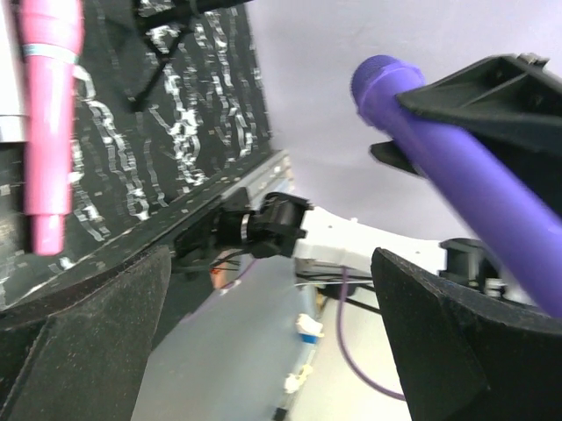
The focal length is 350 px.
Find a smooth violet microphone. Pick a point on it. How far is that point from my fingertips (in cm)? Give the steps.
Where the fingertips would meet: pixel (270, 255), depth ≈ 14.9 cm
Smooth violet microphone: pixel (518, 227), depth ≈ 15.4 cm
Ahead = object depth - fingertip depth = 15.4 - 14.9 = 0.5 cm
Right of the fingertips ≈ 11.3 cm
Down from the fingertips ≈ -1.2 cm
Total distance = sqrt(ahead^2 + right^2 + down^2) = sqrt(0.5^2 + 11.3^2 + (-1.2)^2) = 11.4 cm
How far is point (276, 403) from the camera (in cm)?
74.7
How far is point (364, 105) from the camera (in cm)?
23.5
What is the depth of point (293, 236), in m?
0.46
